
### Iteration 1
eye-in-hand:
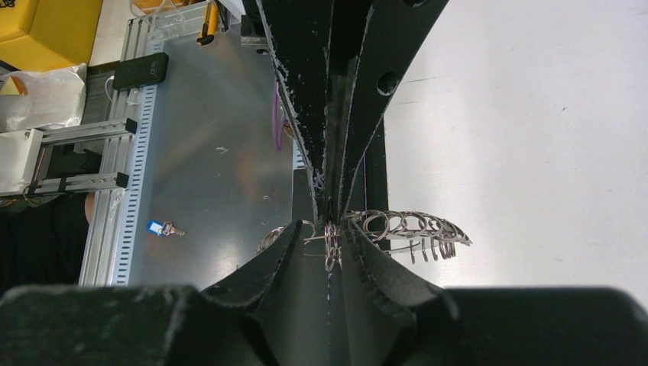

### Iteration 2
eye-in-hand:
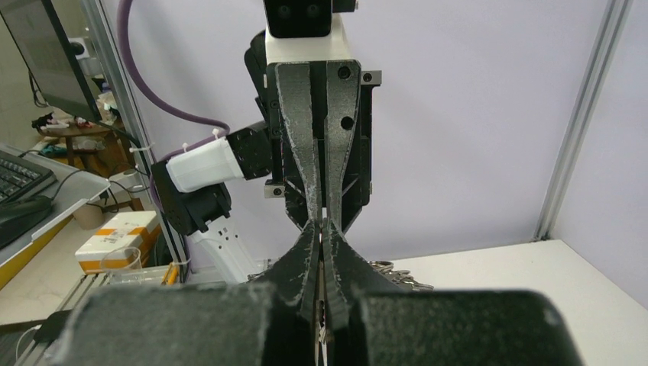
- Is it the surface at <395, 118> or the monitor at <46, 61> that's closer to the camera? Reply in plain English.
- The monitor at <46, 61>, by the look of it.
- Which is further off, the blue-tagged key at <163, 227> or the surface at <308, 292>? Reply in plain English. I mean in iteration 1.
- the blue-tagged key at <163, 227>
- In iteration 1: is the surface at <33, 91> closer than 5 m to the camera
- Yes.
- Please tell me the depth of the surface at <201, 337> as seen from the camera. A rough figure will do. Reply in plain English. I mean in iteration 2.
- The camera is 0.03 m from the surface at <201, 337>.
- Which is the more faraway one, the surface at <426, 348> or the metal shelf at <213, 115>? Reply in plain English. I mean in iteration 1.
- The metal shelf at <213, 115>.
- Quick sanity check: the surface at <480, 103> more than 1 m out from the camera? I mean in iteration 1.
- No.
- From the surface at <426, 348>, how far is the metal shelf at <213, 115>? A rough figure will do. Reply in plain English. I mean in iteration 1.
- Roughly 0.71 m.
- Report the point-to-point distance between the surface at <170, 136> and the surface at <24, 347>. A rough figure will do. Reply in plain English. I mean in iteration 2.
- Roughly 0.56 m.
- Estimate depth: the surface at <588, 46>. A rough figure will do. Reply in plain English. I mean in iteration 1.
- It's roughly 0.51 m from the lens.
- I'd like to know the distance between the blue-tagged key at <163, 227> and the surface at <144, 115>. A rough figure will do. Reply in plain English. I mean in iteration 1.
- About 0.27 m apart.
